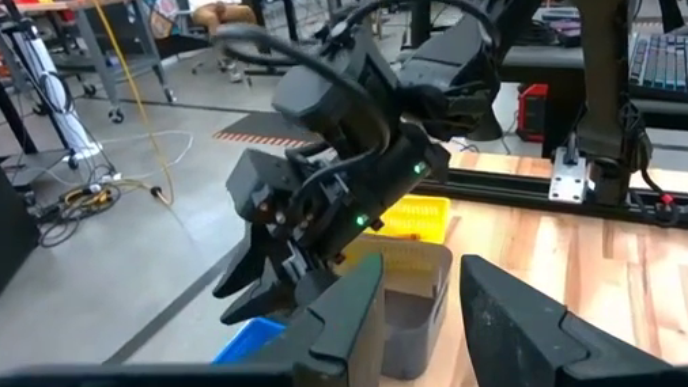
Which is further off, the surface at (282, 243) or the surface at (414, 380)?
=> The surface at (414, 380).
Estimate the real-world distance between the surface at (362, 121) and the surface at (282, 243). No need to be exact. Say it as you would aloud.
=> Eleven centimetres.
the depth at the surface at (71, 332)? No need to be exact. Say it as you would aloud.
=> One hundred eighty-one centimetres.
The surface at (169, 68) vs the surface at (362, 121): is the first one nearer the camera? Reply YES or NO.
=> NO.
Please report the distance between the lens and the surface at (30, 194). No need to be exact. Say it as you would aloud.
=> Two hundred seventy-seven centimetres.
